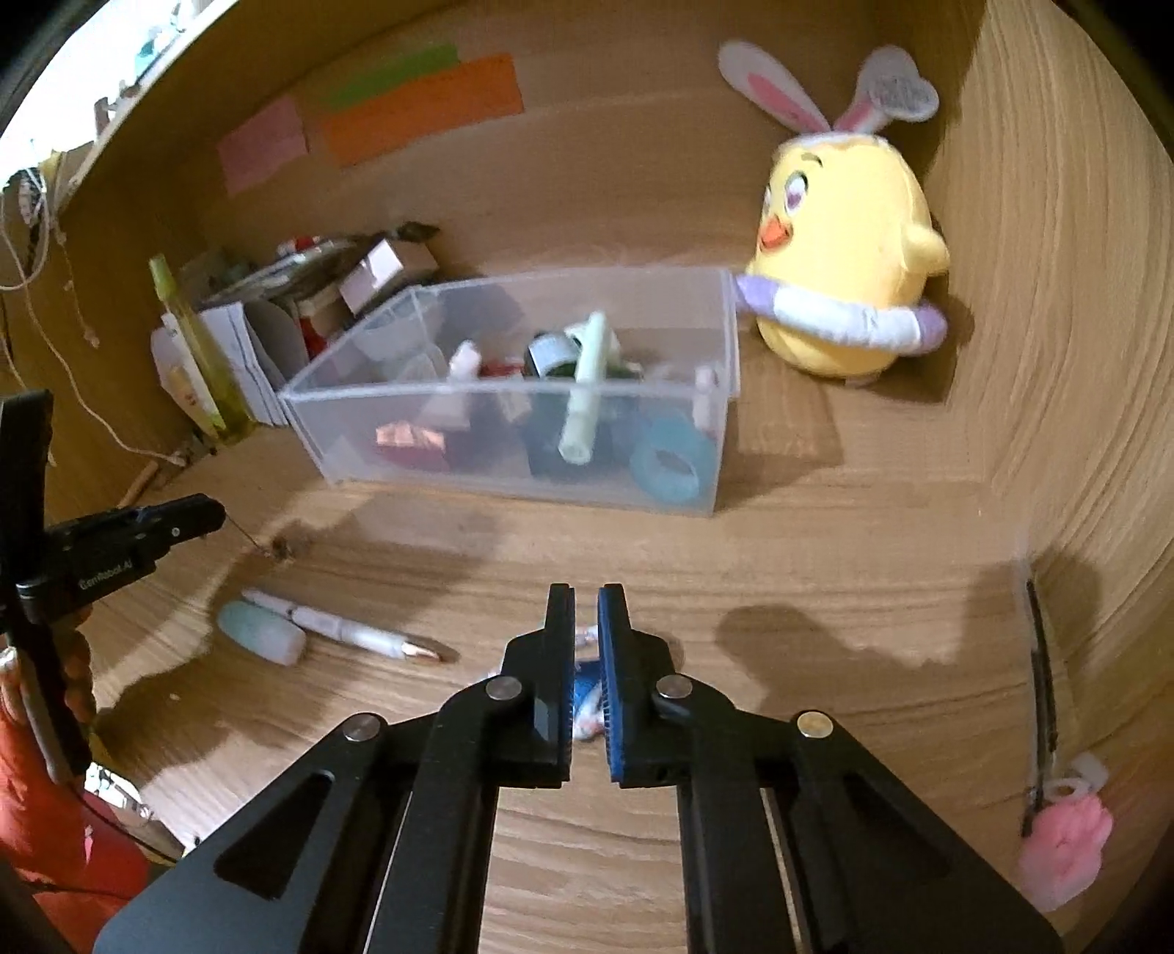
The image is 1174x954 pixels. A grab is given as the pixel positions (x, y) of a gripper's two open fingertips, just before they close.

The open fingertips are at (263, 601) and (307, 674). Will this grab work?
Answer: No

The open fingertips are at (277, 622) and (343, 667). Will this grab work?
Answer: No

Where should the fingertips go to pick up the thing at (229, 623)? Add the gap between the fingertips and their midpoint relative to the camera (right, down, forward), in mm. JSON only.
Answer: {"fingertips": [[259, 685], [327, 593]], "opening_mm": 65, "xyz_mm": [-147, 78, 191]}

